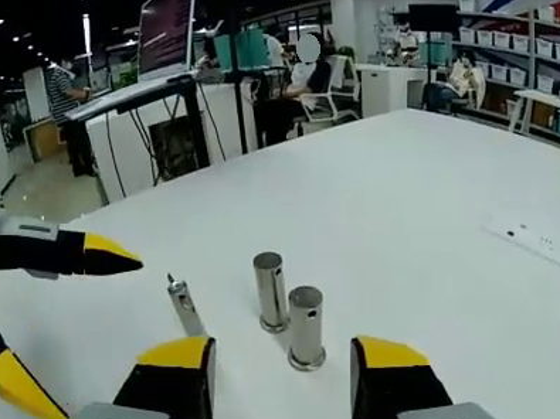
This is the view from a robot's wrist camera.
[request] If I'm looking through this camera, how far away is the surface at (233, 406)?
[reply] Its depth is about 16.2 centimeters.
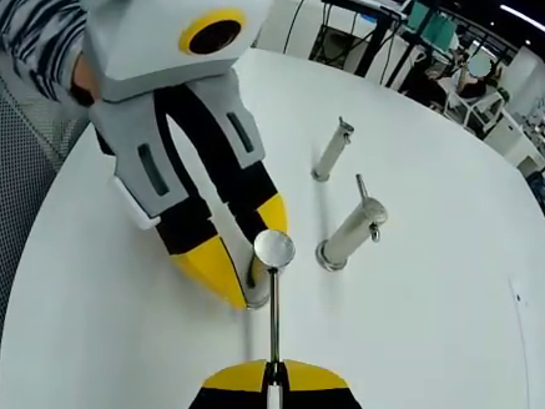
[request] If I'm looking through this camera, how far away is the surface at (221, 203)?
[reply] Its depth is about 20.7 centimeters.
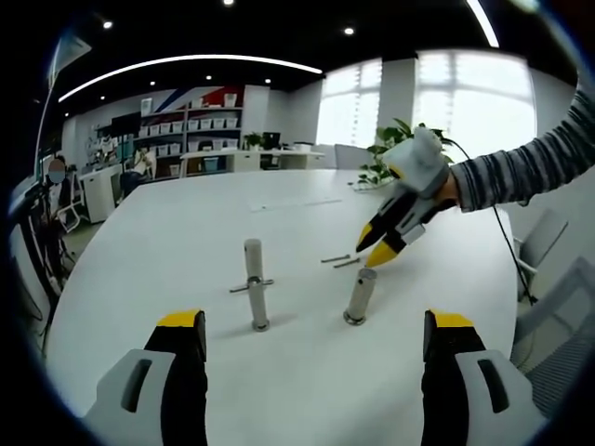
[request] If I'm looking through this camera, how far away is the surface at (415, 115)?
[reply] Its depth is about 211.3 centimeters.
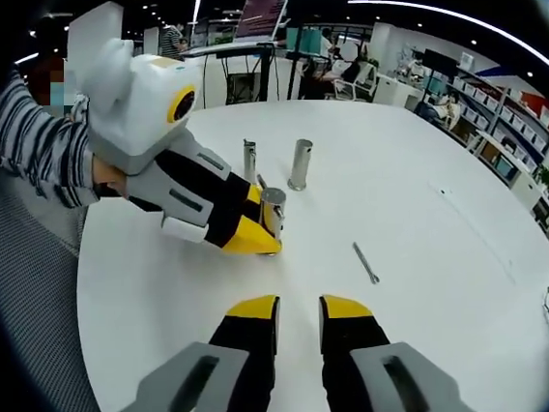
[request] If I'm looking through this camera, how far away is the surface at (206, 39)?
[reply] Its depth is about 280.7 centimeters.
